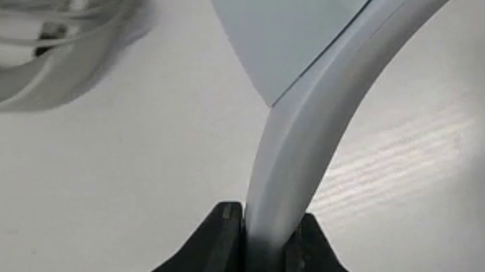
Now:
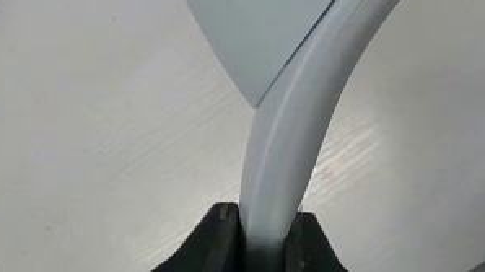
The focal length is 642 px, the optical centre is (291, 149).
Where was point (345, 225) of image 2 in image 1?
out of view
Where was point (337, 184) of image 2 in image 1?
out of view
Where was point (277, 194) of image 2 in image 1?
moved
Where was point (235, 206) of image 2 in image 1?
on the gripper
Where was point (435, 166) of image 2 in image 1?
out of view
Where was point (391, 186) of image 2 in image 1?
out of view
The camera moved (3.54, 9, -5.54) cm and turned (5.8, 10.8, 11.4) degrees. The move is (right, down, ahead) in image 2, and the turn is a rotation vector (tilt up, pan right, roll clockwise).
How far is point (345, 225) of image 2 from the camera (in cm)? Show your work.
Same point in image 1: out of view, so can't triangulate
Depth by eye ≈ 39.2 cm
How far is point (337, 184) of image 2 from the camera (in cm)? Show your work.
Same point in image 1: out of view, so can't triangulate
Depth by eye ≈ 39.4 cm
